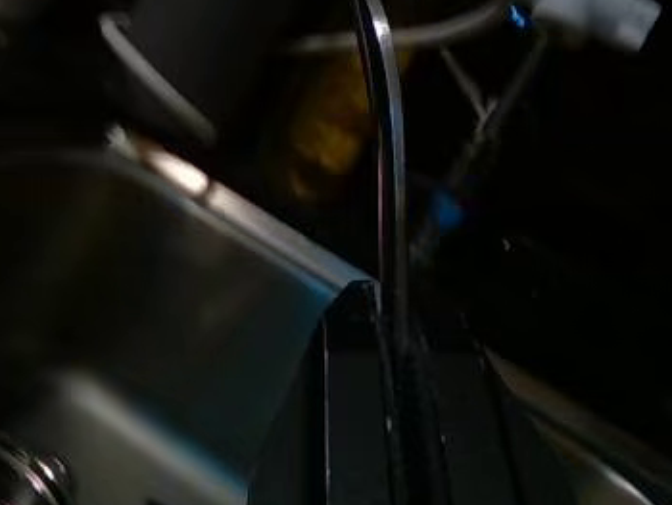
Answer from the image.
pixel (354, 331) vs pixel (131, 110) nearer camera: Pixel (354, 331).
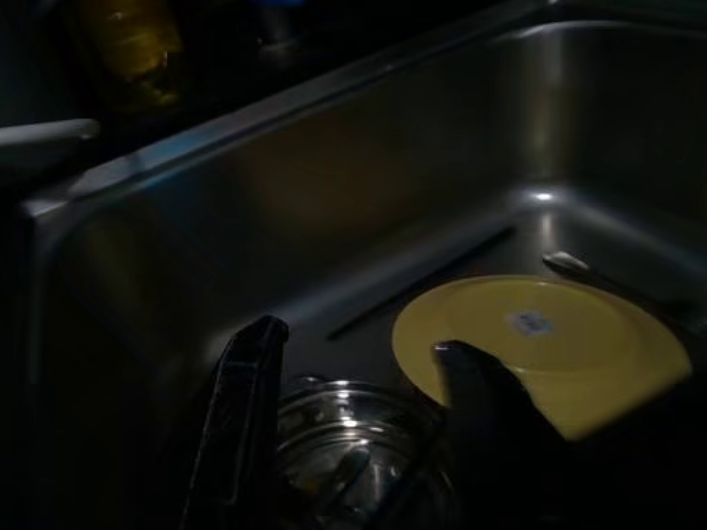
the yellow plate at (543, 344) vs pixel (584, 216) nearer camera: The yellow plate at (543, 344).
